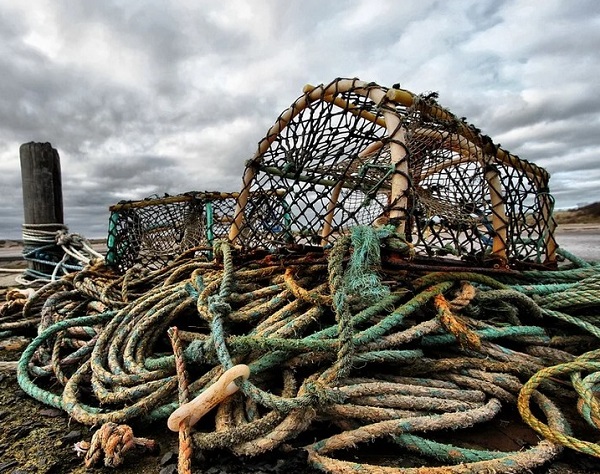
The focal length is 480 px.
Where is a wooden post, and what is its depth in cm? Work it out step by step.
Location: (40, 194)
Opposite edges: (40, 143), (41, 271)
Apparent span = √((41 - 40)² + (271 - 143)²) = 128 px
True span ≈ 70.0 cm
Distance = focal length · true span / apparent span = 480 · 70.0 / 128 = 262.5 cm
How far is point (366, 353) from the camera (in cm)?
116.1
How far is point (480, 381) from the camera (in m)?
1.164
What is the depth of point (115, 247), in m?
2.075
